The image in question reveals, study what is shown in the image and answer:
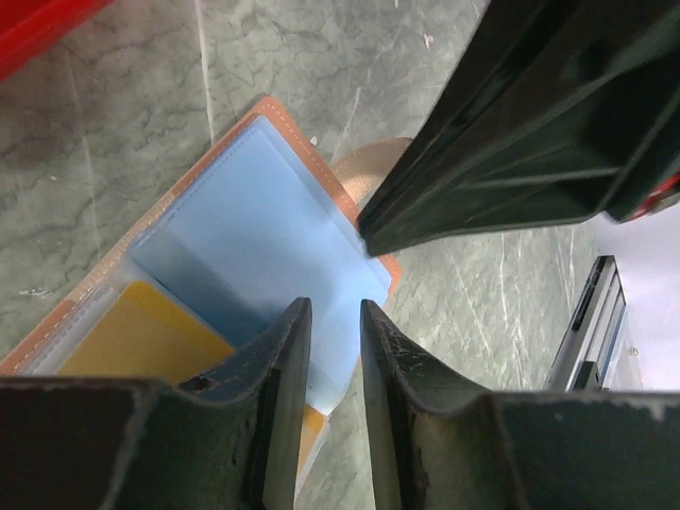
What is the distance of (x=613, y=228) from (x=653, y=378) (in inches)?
9.73

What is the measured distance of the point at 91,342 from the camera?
0.345 feet

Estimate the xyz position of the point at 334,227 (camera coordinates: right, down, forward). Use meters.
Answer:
(-0.002, -0.012, 0.173)

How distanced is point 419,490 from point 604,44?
0.319 ft

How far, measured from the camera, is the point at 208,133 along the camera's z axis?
145 mm

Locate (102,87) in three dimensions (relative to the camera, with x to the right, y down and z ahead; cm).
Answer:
(-7.0, -5.0, 12.2)

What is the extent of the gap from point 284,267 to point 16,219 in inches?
3.13

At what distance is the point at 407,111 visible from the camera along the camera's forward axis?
233mm

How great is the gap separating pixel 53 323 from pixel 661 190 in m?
0.179

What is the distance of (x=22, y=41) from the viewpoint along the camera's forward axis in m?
0.084

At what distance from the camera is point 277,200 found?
0.154 meters

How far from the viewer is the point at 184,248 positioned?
0.128 meters

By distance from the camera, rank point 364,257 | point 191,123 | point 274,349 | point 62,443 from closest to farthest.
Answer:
point 62,443 → point 274,349 → point 191,123 → point 364,257

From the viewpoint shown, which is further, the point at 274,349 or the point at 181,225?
the point at 181,225

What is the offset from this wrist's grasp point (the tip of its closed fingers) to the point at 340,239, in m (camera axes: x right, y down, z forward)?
(-0.001, -0.026, 0.025)

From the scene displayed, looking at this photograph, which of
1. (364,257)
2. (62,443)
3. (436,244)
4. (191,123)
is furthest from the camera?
(436,244)

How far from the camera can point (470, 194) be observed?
0.133 meters

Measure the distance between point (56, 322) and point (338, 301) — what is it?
0.097 metres

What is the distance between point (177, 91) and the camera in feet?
0.454

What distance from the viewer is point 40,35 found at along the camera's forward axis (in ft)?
0.287

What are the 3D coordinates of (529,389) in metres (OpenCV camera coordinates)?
(0.148, 0.102, 0.320)

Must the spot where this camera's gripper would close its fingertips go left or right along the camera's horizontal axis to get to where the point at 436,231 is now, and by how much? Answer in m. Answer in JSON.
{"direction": "right", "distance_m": 0.031}

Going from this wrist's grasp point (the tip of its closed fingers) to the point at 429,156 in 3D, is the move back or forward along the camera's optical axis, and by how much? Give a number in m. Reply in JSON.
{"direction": "back", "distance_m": 0.027}

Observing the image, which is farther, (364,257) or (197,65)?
(364,257)

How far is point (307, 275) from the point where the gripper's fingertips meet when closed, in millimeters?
21

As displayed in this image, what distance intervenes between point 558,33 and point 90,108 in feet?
0.412
